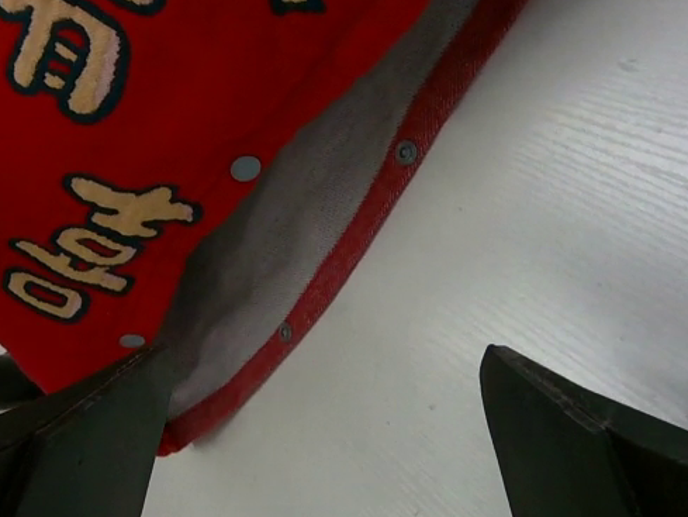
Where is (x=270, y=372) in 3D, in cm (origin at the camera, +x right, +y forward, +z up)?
(-4.4, 32.8, -6.8)

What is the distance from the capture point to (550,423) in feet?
0.34

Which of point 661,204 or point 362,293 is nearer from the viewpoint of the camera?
point 661,204

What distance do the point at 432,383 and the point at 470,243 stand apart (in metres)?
0.07

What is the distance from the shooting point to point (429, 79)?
25.2 centimetres

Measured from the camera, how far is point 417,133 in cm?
25.7

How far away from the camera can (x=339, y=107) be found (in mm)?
288

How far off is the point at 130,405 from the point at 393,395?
0.546 feet

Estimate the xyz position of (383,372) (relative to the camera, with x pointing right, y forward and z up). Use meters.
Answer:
(0.019, 0.269, -0.055)

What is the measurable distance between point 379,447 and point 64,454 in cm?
20.1

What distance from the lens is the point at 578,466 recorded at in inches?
3.57

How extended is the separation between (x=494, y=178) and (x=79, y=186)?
17.4 centimetres

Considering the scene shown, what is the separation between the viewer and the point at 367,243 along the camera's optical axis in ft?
0.91

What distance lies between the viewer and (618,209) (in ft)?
0.65

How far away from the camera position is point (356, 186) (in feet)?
0.92

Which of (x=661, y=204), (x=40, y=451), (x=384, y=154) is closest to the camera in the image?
(x=40, y=451)

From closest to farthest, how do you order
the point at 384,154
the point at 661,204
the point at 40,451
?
the point at 40,451, the point at 661,204, the point at 384,154

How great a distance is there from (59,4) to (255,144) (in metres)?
0.09

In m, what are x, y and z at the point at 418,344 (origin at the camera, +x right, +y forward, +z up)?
(0.034, 0.255, -0.039)

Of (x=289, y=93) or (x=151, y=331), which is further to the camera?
(x=151, y=331)

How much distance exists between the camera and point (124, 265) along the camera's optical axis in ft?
0.88

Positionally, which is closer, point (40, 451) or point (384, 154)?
point (40, 451)

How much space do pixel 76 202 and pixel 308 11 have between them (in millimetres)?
128
